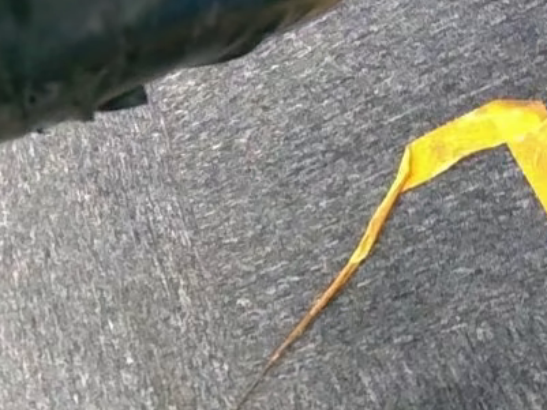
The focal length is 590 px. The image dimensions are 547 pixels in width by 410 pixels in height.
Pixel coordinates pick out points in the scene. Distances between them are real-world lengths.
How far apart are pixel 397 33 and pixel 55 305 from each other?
311 mm

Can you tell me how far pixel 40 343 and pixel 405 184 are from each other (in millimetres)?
288

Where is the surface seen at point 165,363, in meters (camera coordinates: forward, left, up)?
(0.391, 0.073, -0.106)

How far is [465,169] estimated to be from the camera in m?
0.357

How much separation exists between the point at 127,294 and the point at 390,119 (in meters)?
0.214

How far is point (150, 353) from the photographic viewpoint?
1.302 ft

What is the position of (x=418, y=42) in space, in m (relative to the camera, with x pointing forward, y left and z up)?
(0.385, -0.087, 0.101)

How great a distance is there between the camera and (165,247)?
0.413 metres

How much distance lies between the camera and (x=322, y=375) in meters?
0.357

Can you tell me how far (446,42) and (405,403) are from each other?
0.213m

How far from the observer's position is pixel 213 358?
38.1cm

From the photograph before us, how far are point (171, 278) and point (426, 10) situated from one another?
9.46 inches

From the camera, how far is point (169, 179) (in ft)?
1.394

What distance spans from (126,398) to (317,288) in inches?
5.99

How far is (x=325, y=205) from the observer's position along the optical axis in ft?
1.248

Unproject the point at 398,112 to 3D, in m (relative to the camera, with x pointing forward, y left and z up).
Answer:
(0.379, -0.074, 0.057)

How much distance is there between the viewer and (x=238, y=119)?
0.417 m

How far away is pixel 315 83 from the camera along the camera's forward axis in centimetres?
40.3
